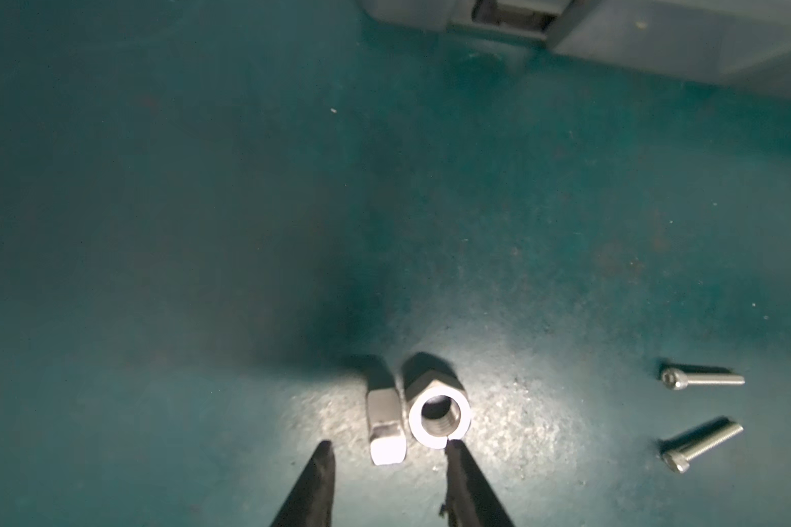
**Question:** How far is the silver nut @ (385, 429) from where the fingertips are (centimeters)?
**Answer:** approx. 2.5 centimeters

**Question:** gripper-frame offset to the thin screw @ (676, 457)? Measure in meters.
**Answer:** right 0.124 meters; down 0.044 meters; forward 0.034 meters

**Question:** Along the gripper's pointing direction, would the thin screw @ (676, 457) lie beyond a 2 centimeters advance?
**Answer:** yes

